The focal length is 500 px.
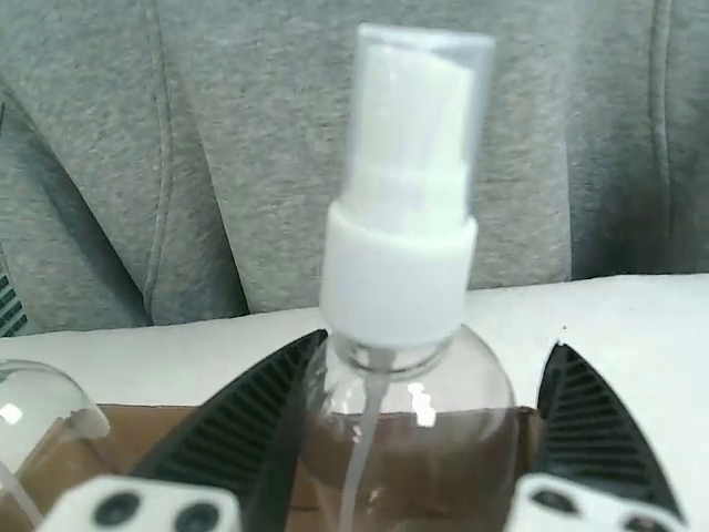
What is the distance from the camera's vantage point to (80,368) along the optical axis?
10.67 inches

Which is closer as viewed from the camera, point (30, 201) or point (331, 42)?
point (331, 42)

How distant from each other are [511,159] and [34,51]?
0.746 ft

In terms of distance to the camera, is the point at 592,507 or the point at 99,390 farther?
the point at 99,390

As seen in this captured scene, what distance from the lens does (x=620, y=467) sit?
0.082 metres

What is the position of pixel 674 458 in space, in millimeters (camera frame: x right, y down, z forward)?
(103, 64, 167)

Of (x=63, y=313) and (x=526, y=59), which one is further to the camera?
(x=63, y=313)

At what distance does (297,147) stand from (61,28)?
0.401ft

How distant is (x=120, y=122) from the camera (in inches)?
9.74

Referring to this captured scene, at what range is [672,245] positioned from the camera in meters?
0.261

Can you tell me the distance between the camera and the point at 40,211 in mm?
296

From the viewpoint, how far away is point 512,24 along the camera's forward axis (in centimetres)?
19.5

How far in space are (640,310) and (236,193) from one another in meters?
0.189

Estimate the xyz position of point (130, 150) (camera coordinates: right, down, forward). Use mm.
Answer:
(-119, -59, 255)

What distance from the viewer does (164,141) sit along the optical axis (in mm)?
250

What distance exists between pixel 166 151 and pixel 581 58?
0.646 ft

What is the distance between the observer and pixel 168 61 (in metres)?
0.219

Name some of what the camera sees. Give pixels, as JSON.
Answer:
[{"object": "clear bottle", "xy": [415, 442]}]
